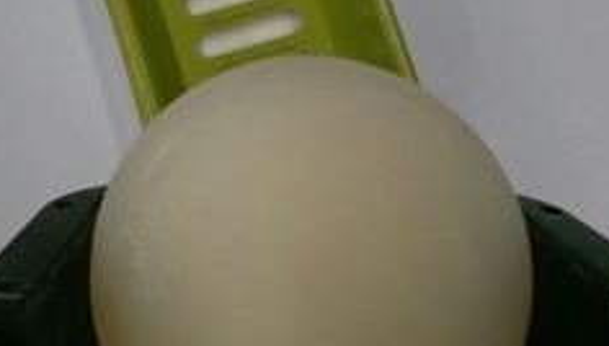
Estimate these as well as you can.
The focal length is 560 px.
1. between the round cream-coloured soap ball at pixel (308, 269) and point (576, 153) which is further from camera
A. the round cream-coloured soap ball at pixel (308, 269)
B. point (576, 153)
B. point (576, 153)
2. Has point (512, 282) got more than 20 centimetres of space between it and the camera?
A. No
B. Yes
A. No
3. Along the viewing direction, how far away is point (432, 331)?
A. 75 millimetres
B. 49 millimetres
A. 75 millimetres
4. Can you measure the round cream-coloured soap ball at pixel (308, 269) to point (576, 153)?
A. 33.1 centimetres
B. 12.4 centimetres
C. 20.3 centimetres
C. 20.3 centimetres
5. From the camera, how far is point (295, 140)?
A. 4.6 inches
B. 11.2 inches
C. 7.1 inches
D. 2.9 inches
D. 2.9 inches
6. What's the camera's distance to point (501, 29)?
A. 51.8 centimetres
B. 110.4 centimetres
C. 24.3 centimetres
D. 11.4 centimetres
C. 24.3 centimetres
